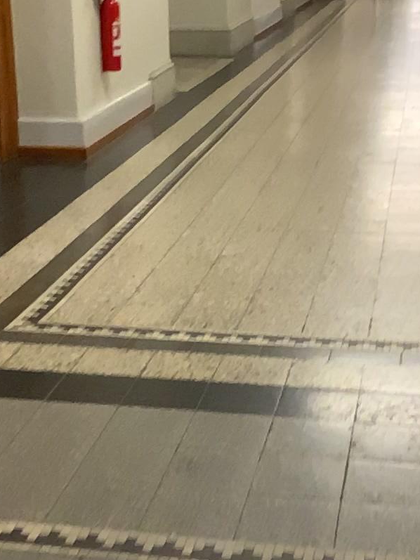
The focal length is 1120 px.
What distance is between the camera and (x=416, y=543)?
2.20 metres

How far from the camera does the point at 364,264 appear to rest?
3.99 meters

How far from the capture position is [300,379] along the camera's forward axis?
9.88ft

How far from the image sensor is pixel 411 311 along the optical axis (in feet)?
11.6

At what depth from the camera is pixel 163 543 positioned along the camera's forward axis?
2214mm

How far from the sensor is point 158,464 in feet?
8.34

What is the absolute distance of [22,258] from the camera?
4071 mm

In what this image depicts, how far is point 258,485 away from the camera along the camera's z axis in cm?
244

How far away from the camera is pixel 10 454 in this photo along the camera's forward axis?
261 centimetres

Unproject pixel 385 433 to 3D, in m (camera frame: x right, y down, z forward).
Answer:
(0.42, 0.37, 2.69)

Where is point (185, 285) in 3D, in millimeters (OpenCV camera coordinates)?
(-84, 18, 3773)
